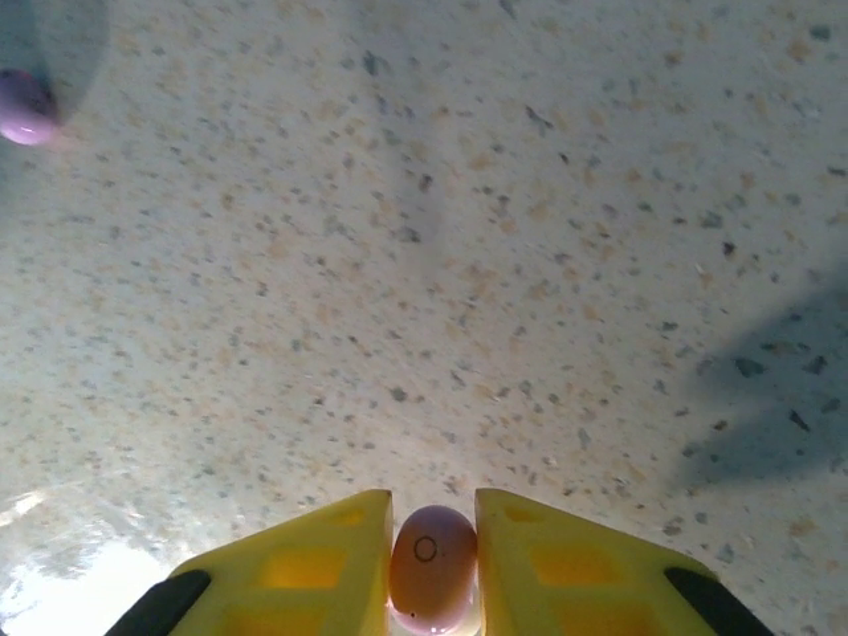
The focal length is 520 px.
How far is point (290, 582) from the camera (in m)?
0.072
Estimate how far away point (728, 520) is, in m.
0.096
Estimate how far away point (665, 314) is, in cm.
9.6
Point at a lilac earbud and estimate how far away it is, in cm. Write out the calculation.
Pixel: (28, 106)
Edges: (28, 73), (28, 145)
Apparent size = 145 − 73 = 72 px
True size ≈ 2.1 cm
Distance from the camera = focal length × true size ÷ apparent size = 520 × 2.1 ÷ 72 = 15.2 cm
